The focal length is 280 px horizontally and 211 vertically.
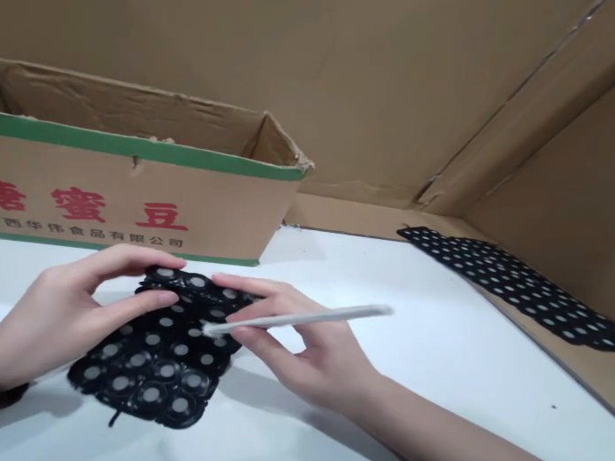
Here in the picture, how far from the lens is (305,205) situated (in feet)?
1.885

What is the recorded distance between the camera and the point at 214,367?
0.190 meters

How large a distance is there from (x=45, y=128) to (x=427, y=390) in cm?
42.6

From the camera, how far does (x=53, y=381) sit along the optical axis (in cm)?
13.7

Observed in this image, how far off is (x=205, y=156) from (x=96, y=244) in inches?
6.96

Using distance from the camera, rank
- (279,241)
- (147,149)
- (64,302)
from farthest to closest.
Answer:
(279,241)
(147,149)
(64,302)

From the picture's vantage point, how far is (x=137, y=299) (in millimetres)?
147

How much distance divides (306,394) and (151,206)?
0.235 meters

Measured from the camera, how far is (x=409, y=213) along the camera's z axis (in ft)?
2.326

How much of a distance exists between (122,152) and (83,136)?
0.031 metres

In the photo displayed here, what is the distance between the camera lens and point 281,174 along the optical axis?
0.257m

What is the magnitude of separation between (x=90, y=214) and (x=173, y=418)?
0.803ft

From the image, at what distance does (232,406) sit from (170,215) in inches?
8.77

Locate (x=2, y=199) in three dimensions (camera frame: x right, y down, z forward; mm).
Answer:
(-282, -44, 208)

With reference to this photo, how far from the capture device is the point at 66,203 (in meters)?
0.224

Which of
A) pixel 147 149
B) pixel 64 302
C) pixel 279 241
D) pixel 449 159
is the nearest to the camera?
pixel 64 302

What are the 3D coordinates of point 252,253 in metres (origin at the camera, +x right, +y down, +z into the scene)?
(-0.066, 0.036, 0.337)

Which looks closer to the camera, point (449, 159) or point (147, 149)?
point (147, 149)

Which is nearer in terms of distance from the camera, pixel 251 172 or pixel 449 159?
pixel 251 172

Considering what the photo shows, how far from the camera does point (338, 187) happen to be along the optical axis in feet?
2.169

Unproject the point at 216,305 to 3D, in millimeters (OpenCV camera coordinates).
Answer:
(-59, 65, 172)

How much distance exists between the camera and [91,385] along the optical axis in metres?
0.145
